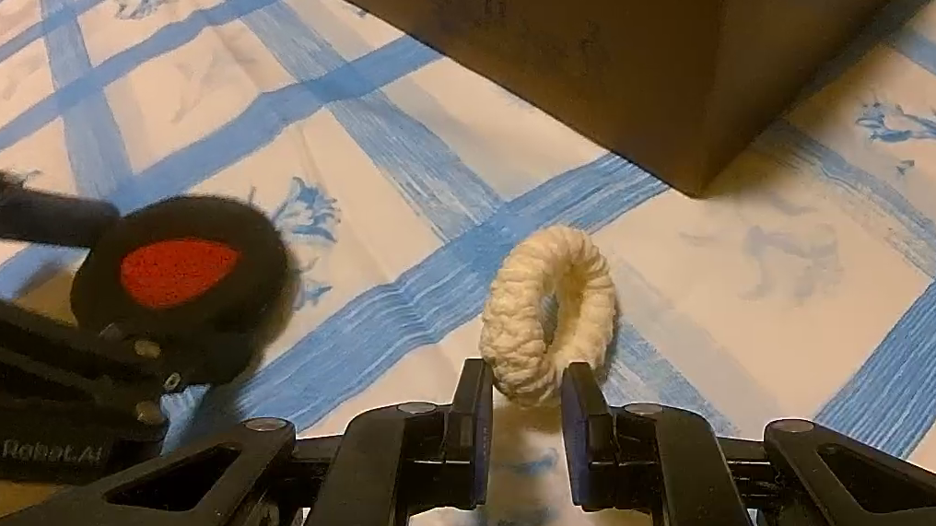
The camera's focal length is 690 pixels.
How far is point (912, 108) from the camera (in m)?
0.252
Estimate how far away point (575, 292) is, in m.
0.169
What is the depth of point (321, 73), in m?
0.290
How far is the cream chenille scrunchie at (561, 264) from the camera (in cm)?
16.0
